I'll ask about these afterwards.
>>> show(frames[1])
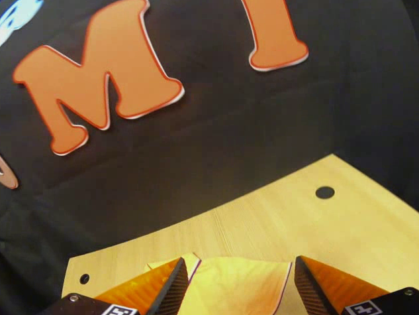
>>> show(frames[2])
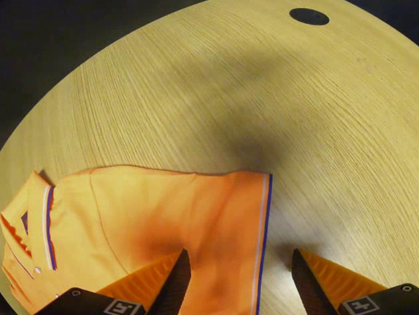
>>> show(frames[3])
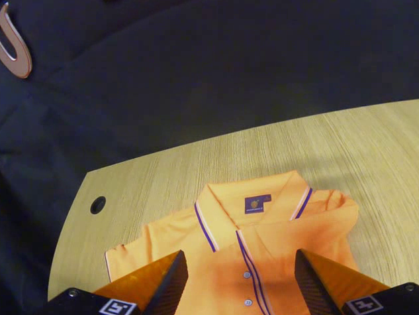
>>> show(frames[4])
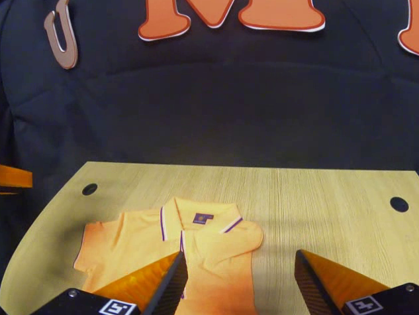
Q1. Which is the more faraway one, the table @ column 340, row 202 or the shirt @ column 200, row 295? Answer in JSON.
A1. {"result": "table"}

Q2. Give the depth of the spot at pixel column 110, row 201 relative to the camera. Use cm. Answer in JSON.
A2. {"result_cm": 50.3}

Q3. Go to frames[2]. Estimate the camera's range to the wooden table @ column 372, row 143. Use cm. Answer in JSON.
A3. {"result_cm": 13.7}

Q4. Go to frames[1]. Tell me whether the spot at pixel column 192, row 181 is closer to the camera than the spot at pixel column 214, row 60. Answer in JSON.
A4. {"result": false}

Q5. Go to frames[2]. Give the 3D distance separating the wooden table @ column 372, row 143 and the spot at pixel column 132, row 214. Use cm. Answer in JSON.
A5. {"result_cm": 20.8}

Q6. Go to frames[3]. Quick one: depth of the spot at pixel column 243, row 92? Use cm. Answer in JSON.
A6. {"result_cm": 35.4}

